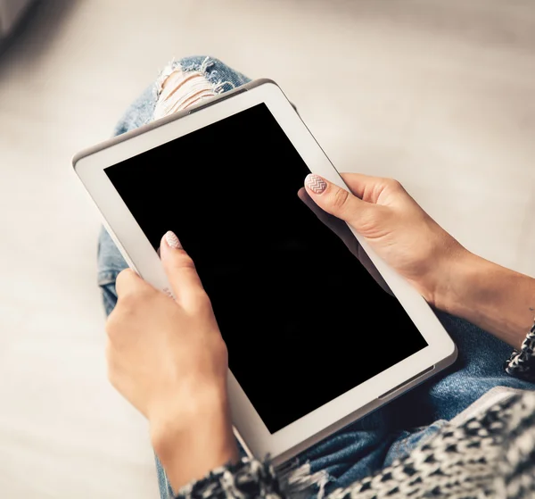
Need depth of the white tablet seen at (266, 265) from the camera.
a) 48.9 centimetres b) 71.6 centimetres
a) 48.9 centimetres
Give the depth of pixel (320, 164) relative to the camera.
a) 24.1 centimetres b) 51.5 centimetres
b) 51.5 centimetres
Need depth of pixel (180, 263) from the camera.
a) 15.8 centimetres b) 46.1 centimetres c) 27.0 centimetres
b) 46.1 centimetres
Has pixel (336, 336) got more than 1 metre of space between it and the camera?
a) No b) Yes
a) No
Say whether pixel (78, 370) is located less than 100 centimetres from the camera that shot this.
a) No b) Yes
b) Yes
